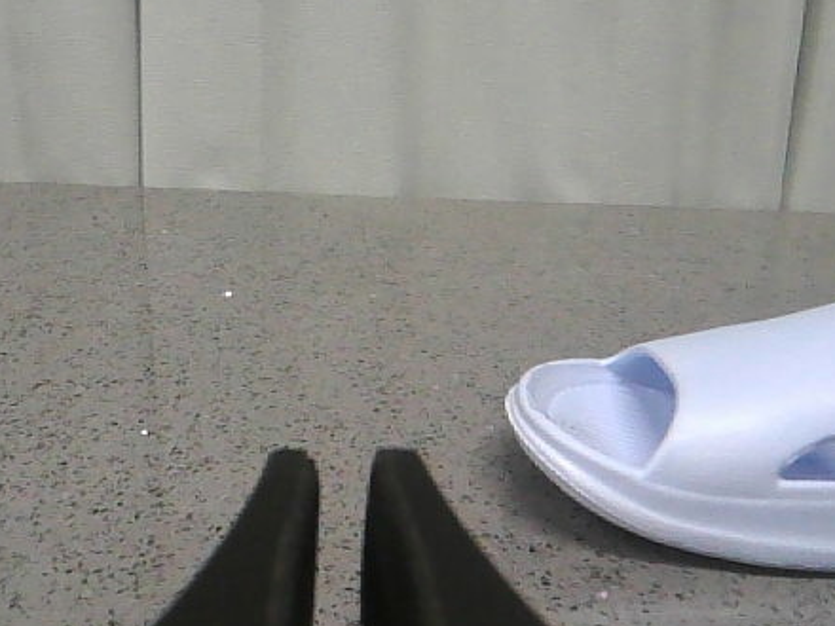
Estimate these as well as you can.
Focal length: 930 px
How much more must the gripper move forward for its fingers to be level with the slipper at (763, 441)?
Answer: 13.5 cm
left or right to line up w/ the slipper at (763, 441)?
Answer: right
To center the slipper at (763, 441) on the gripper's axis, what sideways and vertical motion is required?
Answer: right by 12.2 cm; down by 7.4 cm
